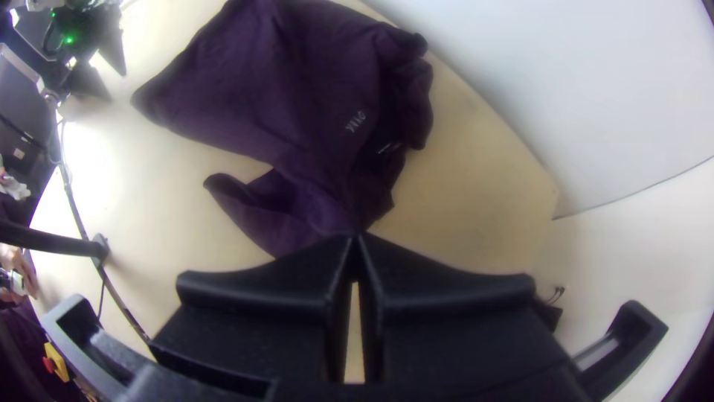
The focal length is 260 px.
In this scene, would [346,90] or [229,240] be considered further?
[346,90]

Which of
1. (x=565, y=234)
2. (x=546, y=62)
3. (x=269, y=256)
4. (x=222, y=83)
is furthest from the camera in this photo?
(x=565, y=234)

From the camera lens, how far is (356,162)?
1.219 feet

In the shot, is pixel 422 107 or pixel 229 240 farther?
pixel 422 107

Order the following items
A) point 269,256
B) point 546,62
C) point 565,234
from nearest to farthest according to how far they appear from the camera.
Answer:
point 269,256, point 546,62, point 565,234

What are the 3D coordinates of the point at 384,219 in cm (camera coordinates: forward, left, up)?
(36.7, -3.9, -7.1)

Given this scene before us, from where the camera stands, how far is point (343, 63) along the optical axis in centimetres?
41.6

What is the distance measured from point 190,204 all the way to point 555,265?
1.32 metres

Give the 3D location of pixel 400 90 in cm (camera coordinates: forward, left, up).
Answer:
(40.9, -7.1, 13.4)

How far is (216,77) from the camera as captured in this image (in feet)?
1.18

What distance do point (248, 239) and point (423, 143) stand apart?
0.29 m

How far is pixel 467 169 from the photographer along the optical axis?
16.82 inches

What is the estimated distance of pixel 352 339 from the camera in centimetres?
30.1

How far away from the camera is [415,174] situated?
401mm

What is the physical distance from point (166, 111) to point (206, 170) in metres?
0.13

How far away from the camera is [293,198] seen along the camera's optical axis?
330mm

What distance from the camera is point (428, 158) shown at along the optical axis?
0.42 m

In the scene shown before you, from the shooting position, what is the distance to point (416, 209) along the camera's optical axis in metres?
0.38

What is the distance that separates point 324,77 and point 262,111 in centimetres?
12.0

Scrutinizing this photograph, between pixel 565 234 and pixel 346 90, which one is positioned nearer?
pixel 346 90

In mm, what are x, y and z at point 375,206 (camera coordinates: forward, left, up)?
(351, -24, -49)

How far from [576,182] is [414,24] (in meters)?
0.72

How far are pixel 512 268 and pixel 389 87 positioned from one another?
0.40 m
